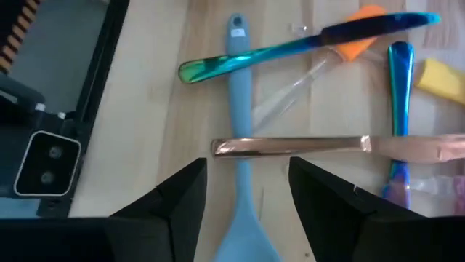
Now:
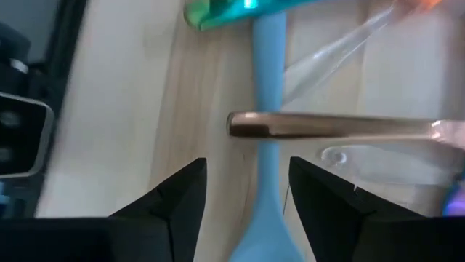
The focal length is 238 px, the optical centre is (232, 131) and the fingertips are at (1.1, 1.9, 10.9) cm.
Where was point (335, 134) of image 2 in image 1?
[292, 151]
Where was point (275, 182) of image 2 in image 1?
[249, 190]
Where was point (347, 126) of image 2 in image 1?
[301, 145]
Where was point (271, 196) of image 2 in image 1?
[246, 201]
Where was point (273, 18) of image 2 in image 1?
[242, 71]
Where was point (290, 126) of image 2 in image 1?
[259, 148]
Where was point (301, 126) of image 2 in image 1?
[267, 147]
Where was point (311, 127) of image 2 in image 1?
[275, 147]
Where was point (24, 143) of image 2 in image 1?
[62, 170]
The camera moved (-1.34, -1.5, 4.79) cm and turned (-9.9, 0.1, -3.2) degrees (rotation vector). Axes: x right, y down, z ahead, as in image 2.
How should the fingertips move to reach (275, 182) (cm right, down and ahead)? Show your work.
In image 1: (249, 190)
Lens distortion: small
Corrected for the turn = (249, 190) rotated by (9.9, -0.1, 3.2) degrees = (246, 149)
Shift in y = 149 - 182 = -33 px
Pixels from centre = 149 - 131 = 18 px
Depth = (focal length · move down - pixels from centre · move ahead) / shift = (238 · (-1.5) - 18 · 4.79) / (-33) = (-357 - 86.22) / (-33) = -443.22 / (-33) = 13.4 cm
Right of the camera = (x - centre x) · depth / focal length = (275 - 232) · 13.4 / 238 = 2.4 cm
Down from the camera = (y - centre y) · depth / focal length = (182 - 131) · 13.4 / 238 = 2.9 cm
From the fingertips = (right, down, depth) - fingertips = (2.4, 2.9, 13.4) - (1.1, 1.9, 10.9) = (1.3, 1.0, 2.5) cm
Would the fingertips close on that exact spot? no
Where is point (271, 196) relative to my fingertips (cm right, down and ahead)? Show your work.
In image 1: (246, 201)
Lens distortion: small
Corrected for the turn = (246, 201) rotated by (9.9, -0.1, 3.2) degrees = (242, 159)
Shift in y = 159 - 196 = -37 px
Pixels from centre = 159 - 131 = 28 px
Depth = (focal length · move down - pixels from centre · move ahead) / shift = (238 · (-1.5) - 28 · 4.79) / (-37) = (-357 - 134.12) / (-37) = -491.12 / (-37) = 13.3 cm
Right of the camera = (x - centre x) · depth / focal length = (271 - 232) · 13.3 / 238 = 2.2 cm
Down from the camera = (y - centre y) · depth / focal length = (196 - 131) · 13.3 / 238 = 3.6 cm
From the fingertips = (right, down, depth) - fingertips = (2.2, 3.6, 13.3) - (1.1, 1.9, 10.9) = (1.1, 1.7, 2.4) cm
Would the fingertips close on that exact spot? no
